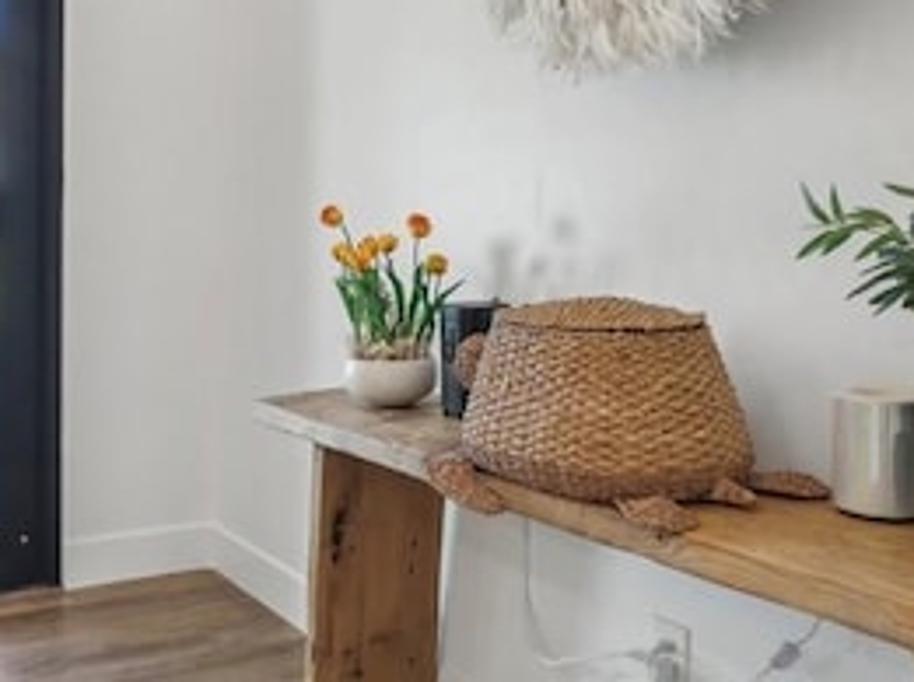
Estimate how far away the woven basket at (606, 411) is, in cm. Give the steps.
Edges: (460, 431), (750, 431)
Real size ≈ 36.0 cm
Size in the image = 750 − 460 = 290 px
Focal length ≈ 1070 px
Distance = focal length × real size ÷ size in the image = 1070 × 36.0 ÷ 290 = 132.8 cm
